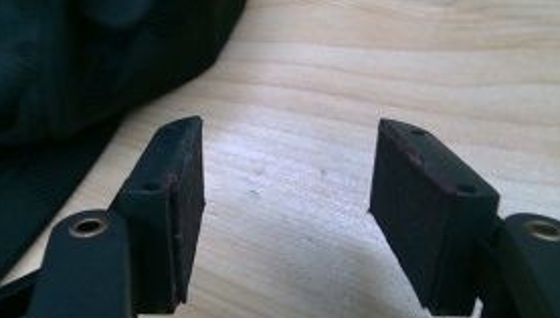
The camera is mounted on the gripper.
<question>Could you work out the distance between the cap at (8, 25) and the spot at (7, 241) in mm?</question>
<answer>71 mm.</answer>
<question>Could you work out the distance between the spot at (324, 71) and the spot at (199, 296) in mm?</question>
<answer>92 mm.</answer>
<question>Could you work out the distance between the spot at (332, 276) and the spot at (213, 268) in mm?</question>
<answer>36 mm.</answer>
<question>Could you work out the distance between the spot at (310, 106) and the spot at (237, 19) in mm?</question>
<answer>55 mm.</answer>
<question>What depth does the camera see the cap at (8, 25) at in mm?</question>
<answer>124 mm.</answer>
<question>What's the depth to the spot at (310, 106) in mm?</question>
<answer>159 mm.</answer>
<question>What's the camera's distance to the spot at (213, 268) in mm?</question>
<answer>134 mm.</answer>
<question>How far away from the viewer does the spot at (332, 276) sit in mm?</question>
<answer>130 mm.</answer>
